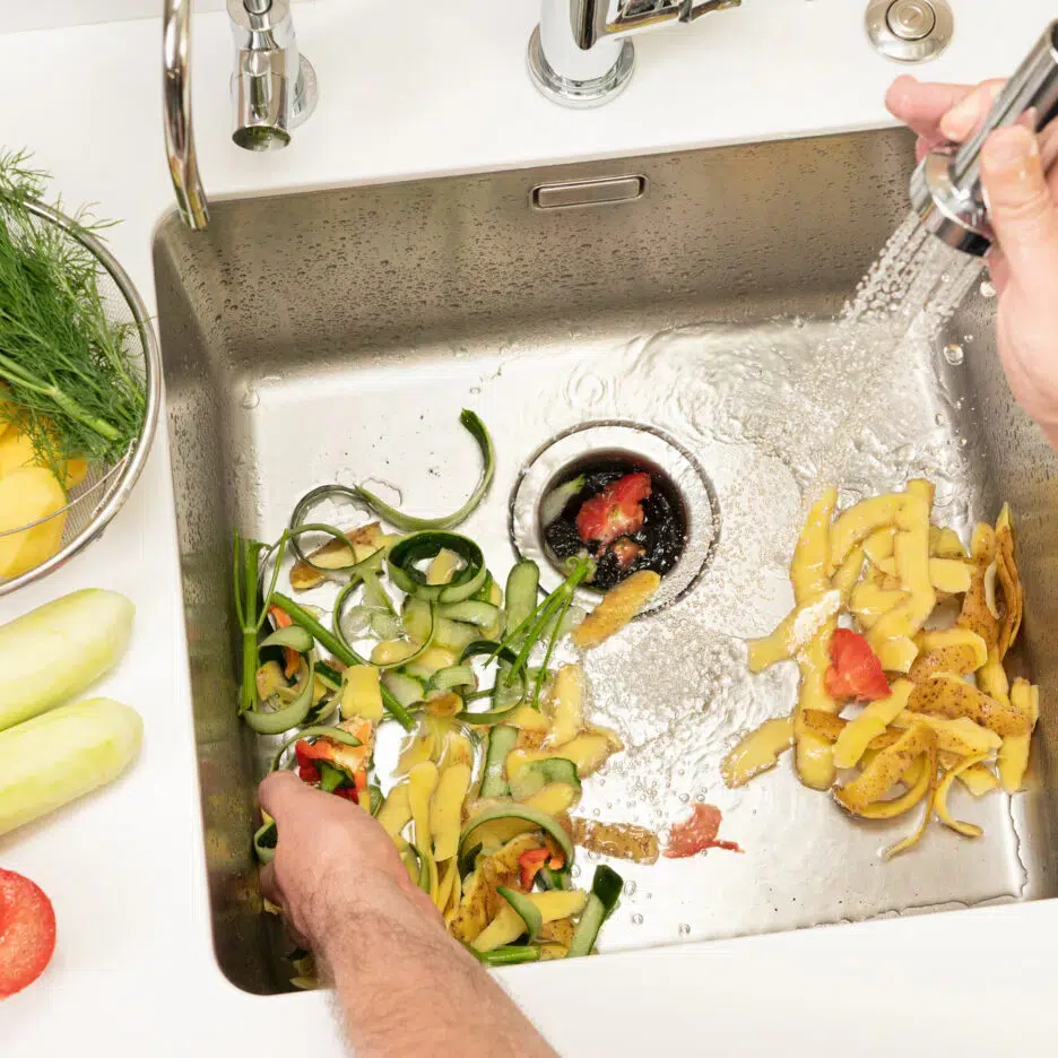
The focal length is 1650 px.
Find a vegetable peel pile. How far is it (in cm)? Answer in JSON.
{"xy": [448, 709], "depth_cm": 91.7}
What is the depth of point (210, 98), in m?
0.851
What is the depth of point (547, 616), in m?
0.930
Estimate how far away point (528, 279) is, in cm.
96.8
